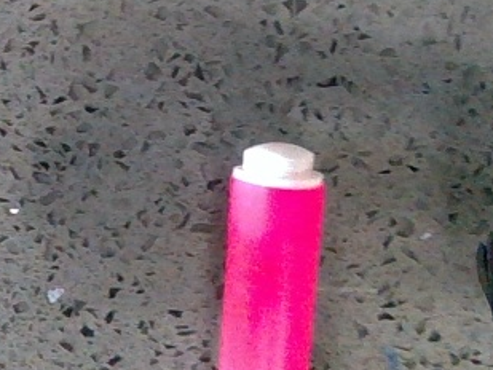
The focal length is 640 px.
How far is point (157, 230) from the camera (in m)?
0.114
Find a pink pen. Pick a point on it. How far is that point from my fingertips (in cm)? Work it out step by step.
Where the fingertips would meet: pixel (210, 244), depth ~ 10.0 cm
Pink pen: pixel (270, 318), depth ~ 10.1 cm
Forward = object depth - fingertip depth = 10.1 - 10.0 = 0.1 cm
Right of the fingertips ~ 1.0 cm
Down from the fingertips ~ 1.2 cm
Total distance = sqrt(forward**2 + right**2 + down**2) = sqrt(0.1**2 + 1.0**2 + 1.2**2) = 1.6 cm
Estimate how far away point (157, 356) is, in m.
0.116
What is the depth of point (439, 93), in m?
0.110
